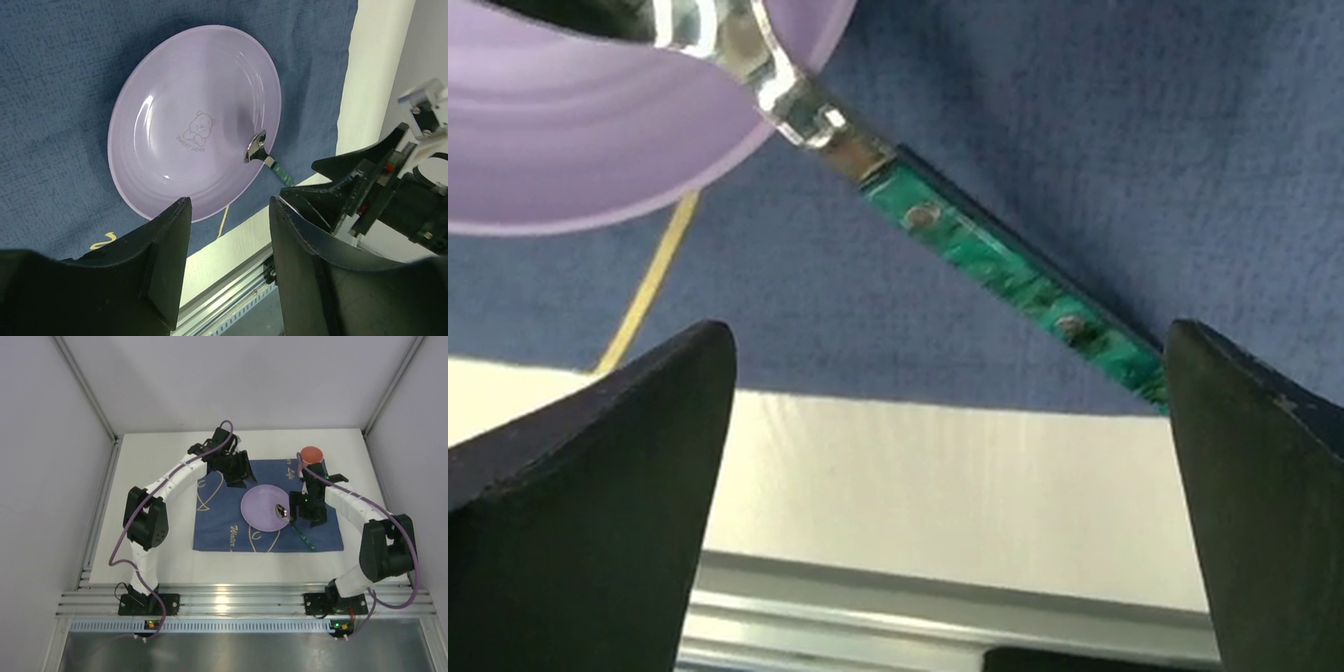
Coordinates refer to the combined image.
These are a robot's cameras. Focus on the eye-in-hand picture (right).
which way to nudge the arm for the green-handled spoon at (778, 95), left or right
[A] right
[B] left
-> B
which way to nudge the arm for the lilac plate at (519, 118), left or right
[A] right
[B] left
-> B
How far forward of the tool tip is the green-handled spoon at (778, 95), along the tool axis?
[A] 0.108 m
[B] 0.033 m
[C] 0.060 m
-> B
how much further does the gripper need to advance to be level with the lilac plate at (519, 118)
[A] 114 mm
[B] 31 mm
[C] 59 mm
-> C
